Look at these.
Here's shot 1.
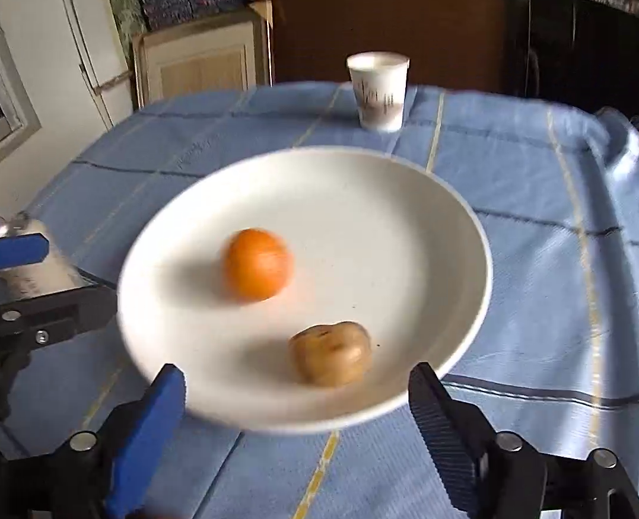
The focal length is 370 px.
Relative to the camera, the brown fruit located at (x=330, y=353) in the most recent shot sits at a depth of 18cm.
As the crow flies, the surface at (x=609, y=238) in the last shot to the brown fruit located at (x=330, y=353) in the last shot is 28cm.
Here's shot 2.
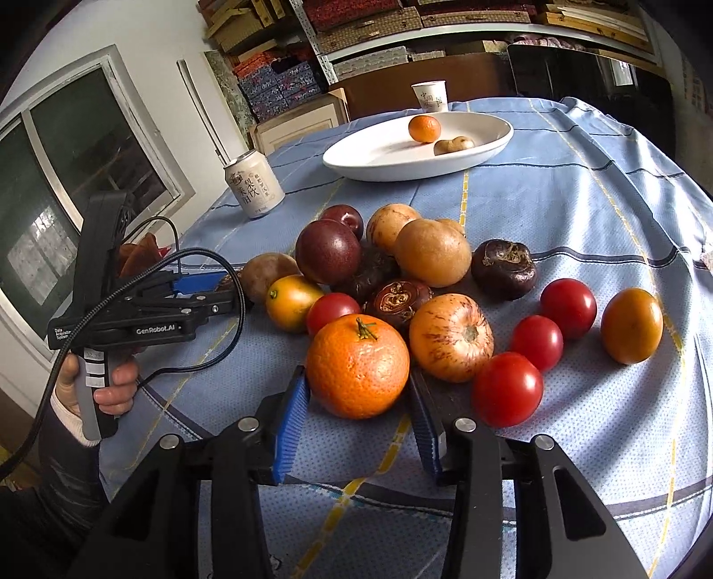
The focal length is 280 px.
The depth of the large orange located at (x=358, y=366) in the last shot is 10cm.
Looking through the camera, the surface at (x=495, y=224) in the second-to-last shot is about 29cm away.
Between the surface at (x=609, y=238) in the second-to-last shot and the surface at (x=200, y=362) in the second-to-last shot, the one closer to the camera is the surface at (x=200, y=362) in the second-to-last shot.
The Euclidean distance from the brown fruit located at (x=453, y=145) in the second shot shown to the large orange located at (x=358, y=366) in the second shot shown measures 24cm.
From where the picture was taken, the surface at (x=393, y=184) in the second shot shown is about 29cm away.
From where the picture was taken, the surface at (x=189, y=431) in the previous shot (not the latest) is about 19cm away.
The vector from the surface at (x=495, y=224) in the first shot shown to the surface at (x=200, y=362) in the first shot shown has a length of 26cm.
